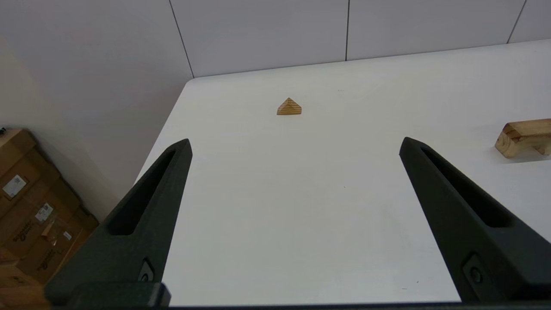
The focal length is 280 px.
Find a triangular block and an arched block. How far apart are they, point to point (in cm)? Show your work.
Triangular block: pixel (288, 106), depth ≈ 54.5 cm
Arched block: pixel (523, 135), depth ≈ 36.8 cm
Gap in the image plane ≈ 31.7 cm
Depth gap = 54.5 − 36.8 = 17.7 cm
Distance = √(gap in the image plane² + depth gap²) = √(31.7² + 17.7²) = 36.3 cm
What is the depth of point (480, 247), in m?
0.07
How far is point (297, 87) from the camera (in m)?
0.62
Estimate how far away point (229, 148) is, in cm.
48.1
